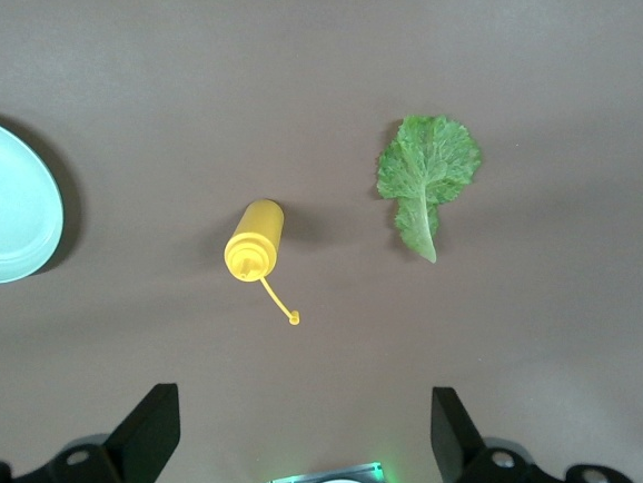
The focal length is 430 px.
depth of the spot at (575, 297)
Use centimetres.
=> Approximately 58.2 centimetres.
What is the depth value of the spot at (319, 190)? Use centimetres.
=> Its depth is about 52.1 centimetres.
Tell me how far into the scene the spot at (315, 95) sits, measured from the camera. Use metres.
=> The camera is 0.483 metres from the spot at (315, 95).
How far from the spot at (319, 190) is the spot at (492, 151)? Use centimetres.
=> Roughly 21.3 centimetres.
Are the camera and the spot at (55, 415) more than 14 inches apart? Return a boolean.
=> True
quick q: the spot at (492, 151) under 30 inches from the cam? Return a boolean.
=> True
